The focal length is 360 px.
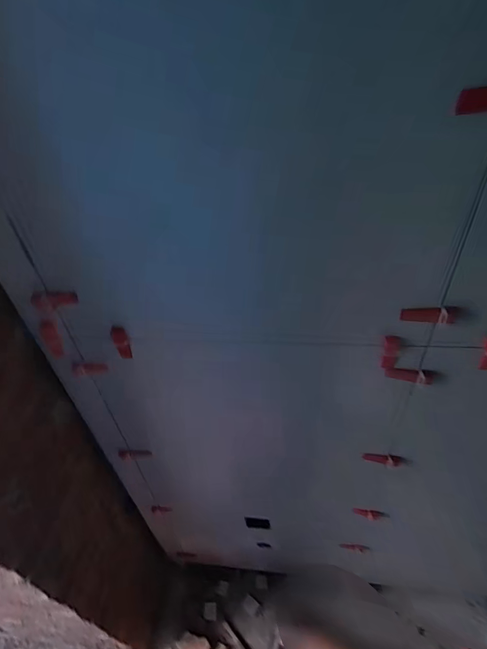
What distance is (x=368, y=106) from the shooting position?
0.572 meters

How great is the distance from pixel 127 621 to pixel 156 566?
0.206m

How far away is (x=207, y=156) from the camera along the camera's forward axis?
2.507ft

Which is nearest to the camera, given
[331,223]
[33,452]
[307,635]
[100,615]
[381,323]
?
[381,323]

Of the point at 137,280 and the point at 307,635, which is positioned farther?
the point at 307,635

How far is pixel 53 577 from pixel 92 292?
624 mm

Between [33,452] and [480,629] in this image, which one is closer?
[33,452]

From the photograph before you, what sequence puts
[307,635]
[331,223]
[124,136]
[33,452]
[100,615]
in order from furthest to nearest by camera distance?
1. [307,635]
2. [100,615]
3. [124,136]
4. [33,452]
5. [331,223]

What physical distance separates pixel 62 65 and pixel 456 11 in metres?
0.674

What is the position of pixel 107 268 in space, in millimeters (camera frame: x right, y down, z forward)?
(-311, -129, 830)

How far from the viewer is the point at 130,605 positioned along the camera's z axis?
108.8 centimetres

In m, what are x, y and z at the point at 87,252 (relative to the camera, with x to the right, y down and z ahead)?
(-0.352, -0.163, 0.821)

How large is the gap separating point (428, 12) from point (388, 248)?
0.313 metres

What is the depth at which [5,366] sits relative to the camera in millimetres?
634

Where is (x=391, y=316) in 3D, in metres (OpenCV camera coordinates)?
(0.219, -0.012, 0.541)

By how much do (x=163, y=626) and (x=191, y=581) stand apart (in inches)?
6.40

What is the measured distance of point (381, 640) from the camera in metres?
1.224

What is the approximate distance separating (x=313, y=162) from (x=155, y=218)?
36.3 centimetres

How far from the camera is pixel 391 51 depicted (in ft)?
1.799

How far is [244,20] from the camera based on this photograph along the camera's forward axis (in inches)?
26.70

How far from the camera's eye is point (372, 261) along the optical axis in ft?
1.821

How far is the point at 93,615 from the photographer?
2.939 ft

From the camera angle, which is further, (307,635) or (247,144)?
(307,635)
